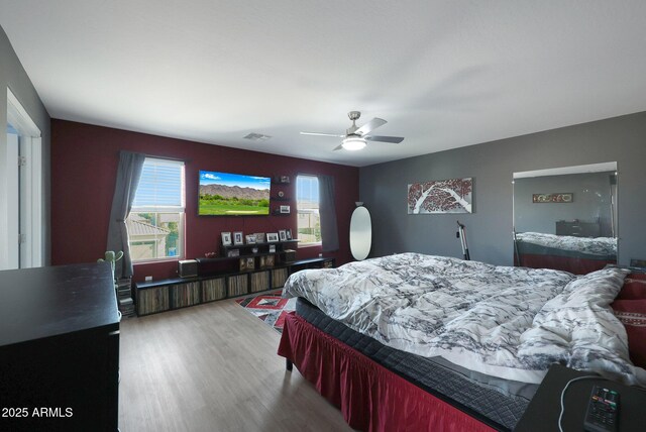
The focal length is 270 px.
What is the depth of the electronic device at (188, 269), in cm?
413.7
